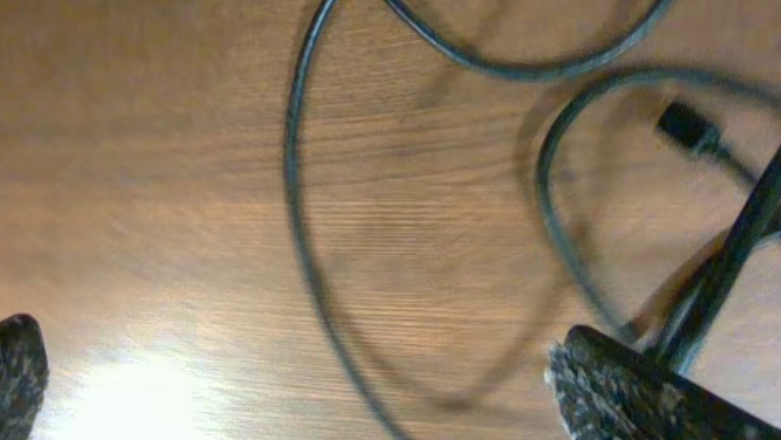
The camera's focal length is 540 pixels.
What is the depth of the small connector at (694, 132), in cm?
21.1
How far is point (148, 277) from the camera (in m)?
0.289
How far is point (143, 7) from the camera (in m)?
0.290
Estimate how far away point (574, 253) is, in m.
0.230
